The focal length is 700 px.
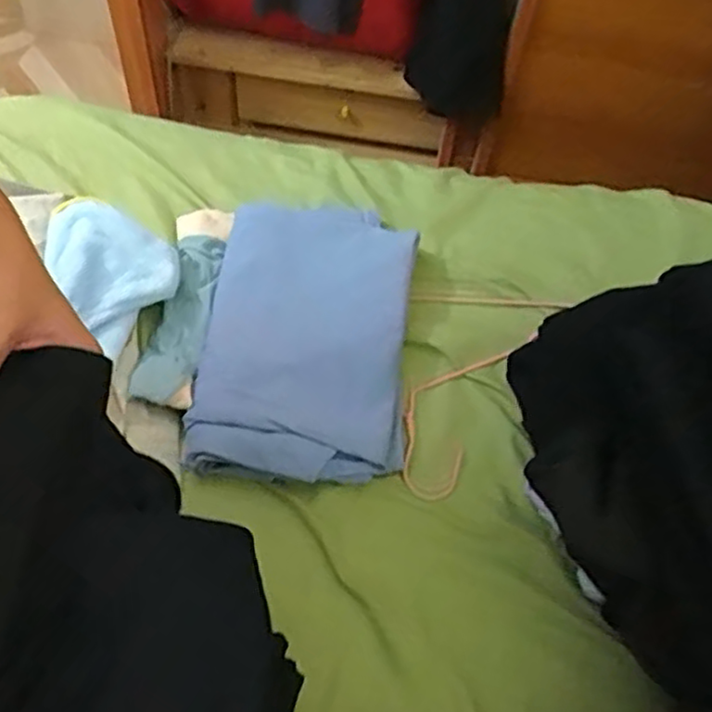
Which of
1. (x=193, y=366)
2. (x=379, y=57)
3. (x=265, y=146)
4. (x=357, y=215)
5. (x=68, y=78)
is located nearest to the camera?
(x=193, y=366)

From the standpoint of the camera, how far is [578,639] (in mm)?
508

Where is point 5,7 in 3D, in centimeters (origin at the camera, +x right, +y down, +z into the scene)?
(-73.6, -73.0, 147.6)

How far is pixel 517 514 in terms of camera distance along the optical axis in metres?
0.552

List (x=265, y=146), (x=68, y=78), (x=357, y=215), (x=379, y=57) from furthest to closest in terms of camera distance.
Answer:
(x=68, y=78), (x=379, y=57), (x=265, y=146), (x=357, y=215)

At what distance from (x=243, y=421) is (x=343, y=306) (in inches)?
5.51

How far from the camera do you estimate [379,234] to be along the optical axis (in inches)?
25.31

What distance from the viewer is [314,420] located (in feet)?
1.806

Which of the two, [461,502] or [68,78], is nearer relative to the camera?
[461,502]

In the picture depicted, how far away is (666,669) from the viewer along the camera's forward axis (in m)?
0.423

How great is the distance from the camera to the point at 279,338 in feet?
1.998

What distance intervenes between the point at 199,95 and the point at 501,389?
84.5cm

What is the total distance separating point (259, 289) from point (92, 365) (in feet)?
0.908

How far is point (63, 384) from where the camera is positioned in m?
0.365

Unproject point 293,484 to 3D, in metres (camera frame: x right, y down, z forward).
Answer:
(-0.049, 0.100, 0.550)

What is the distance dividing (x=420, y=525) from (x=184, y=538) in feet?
0.729

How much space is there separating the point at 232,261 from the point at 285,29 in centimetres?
55.1

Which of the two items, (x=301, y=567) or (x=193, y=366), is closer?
(x=301, y=567)

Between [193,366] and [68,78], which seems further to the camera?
[68,78]

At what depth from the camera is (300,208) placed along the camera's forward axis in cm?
66.0

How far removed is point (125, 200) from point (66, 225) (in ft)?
0.318

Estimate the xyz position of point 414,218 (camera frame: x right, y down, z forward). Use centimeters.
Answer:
(5.6, -13.2, 67.5)

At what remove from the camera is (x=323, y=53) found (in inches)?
39.73
